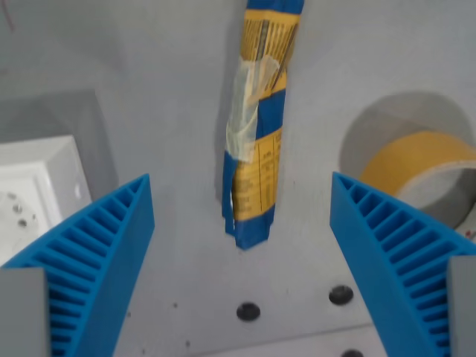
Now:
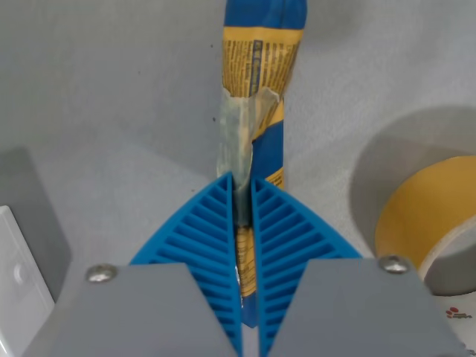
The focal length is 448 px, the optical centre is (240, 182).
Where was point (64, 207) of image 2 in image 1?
[112, 144]
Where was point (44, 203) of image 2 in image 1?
[97, 140]
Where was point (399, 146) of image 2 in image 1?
[382, 117]
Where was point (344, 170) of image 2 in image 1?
[337, 133]
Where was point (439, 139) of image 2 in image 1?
[413, 114]
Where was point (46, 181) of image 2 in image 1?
[101, 122]
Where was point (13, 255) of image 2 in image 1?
[75, 175]
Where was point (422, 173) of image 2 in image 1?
[398, 140]
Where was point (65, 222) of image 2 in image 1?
[112, 157]
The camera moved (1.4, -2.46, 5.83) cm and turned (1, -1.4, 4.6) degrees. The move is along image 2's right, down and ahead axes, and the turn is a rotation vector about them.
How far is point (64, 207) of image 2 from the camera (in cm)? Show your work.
Match in image 1: (112, 144)
Lens distortion: small
Corrected for the turn = (112, 144) rotated by (-1, 1.4, -4.6) degrees = (122, 162)
Parallax in x = 122 - 64 = 58 px
Pixels from centre = 122 - 240 = -118 px
Depth = (focal length * move right - pixels from centre * move ahead) / parallax = (448 * 1.4 - (-118) * 5.83) / 58 = (627.2 - (-687.94)) / 58 = 1315.14 / 58 = 22.7 cm
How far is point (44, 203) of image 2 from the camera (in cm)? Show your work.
Match in image 1: (97, 140)
Lens distortion: small
Corrected for the turn = (97, 140) rotated by (-1, 1.4, -4.6) degrees = (107, 159)
Parallax in x = 107 - 44 = 63 px
Pixels from centre = 107 - 240 = -133 px
Depth = (focal length * move right - pixels from centre * move ahead) / parallax = (448 * 1.4 - (-133) * 5.83) / 63 = (627.2 - (-775.39)) / 63 = 1402.59 / 63 = 22.3 cm
